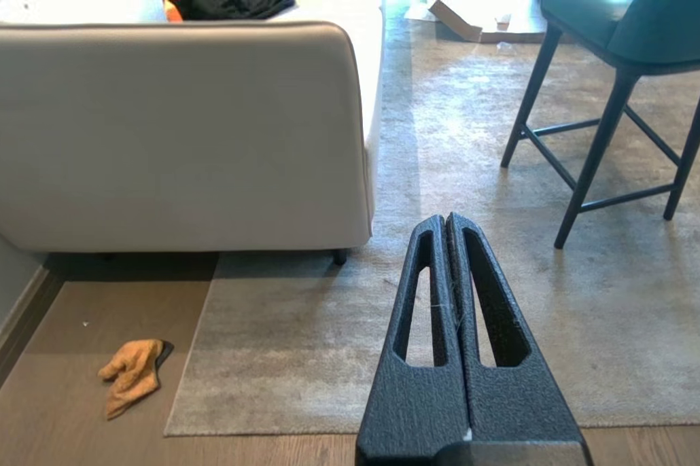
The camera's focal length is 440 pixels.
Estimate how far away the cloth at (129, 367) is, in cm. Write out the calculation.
True span ≈ 12.7 cm
Edges: (117, 349), (148, 394)
Span in pixels = √((148 − 117)² + (394 − 349)²) = 55 px
Depth = focal length × true span ÷ span in pixels = 440 × 12.7 ÷ 55 = 101.6 cm
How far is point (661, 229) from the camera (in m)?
1.285
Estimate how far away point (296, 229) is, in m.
0.997
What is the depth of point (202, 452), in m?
0.914
